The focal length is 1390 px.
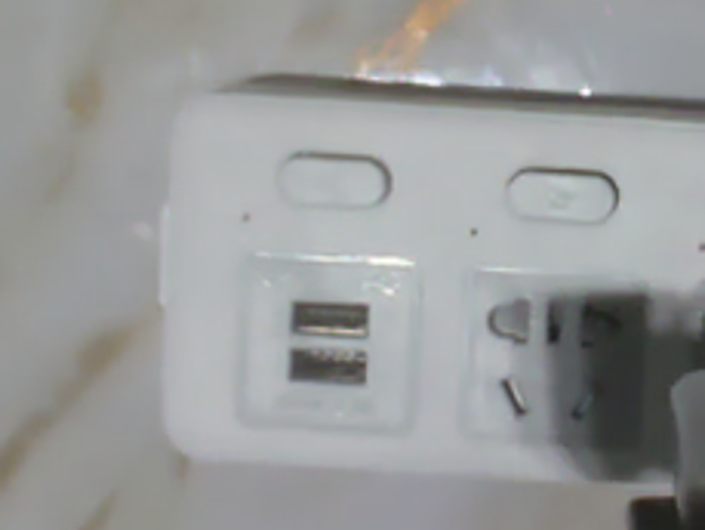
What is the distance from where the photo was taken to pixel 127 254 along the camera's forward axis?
302mm

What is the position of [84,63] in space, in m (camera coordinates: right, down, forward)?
(-0.054, -0.041, 0.297)

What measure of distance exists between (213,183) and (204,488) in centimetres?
7.8

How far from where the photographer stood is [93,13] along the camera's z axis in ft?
0.968

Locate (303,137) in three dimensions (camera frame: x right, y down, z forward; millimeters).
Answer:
(-9, -23, 257)

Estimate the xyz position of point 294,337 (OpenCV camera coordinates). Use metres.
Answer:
(-0.011, 0.013, 0.264)

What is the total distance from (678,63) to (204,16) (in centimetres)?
9.7

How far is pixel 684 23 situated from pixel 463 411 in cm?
8.9

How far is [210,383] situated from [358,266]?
36 millimetres

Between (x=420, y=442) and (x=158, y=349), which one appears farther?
(x=158, y=349)

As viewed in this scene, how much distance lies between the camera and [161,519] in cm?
31.1

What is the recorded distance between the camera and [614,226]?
0.249 metres

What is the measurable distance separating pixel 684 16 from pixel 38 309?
14.8cm

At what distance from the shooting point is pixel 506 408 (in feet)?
0.850

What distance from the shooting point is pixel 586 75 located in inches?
10.94

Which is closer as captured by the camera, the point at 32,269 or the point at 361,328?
the point at 361,328

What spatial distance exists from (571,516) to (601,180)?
0.082m

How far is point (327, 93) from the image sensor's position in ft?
0.867

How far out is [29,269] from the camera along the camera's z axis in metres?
0.307

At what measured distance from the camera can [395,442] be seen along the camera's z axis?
0.264 metres

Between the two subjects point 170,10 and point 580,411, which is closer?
point 580,411
